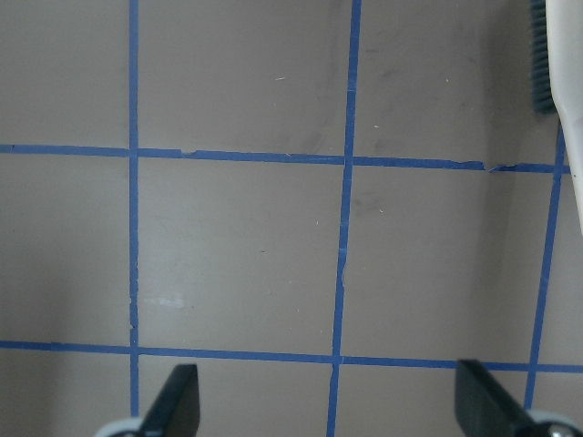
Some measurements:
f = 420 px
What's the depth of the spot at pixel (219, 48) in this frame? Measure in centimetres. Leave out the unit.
46.2
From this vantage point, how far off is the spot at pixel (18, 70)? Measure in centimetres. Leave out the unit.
46.9
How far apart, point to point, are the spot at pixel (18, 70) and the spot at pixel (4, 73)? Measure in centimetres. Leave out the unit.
1.7
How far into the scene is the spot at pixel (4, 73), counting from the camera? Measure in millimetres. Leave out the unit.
469
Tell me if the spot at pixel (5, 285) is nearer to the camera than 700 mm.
Yep
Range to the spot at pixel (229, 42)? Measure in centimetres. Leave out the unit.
46.1
